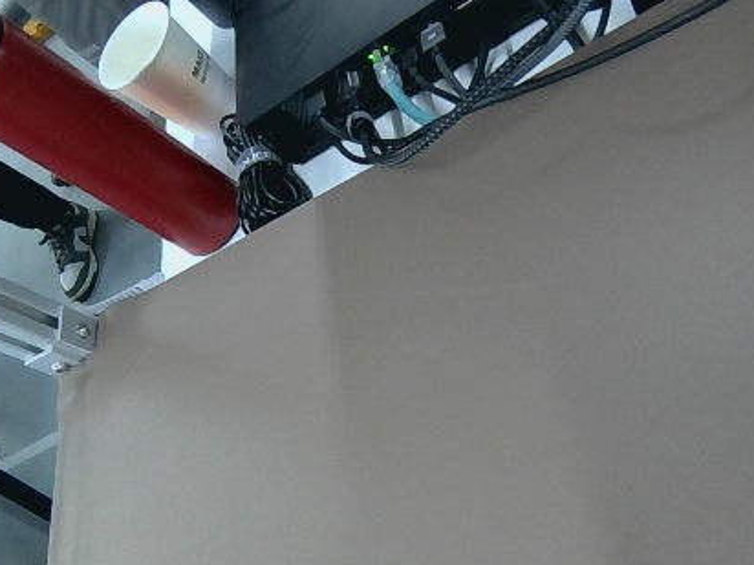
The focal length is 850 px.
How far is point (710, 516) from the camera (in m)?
0.292
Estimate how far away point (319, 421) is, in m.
0.405
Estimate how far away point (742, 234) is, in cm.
32.1
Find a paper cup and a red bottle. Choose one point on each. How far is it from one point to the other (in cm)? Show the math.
Paper cup: pixel (161, 59), depth ≈ 58.1 cm
Red bottle: pixel (52, 119), depth ≈ 49.1 cm
Offset in the image plane ≈ 7.4 cm
Depth offset = 58.1 − 49.1 = 9.0 cm
Total distance = √(offset in the image plane² + depth offset²) = √(7.4² + 9.0²) = 11.7 cm
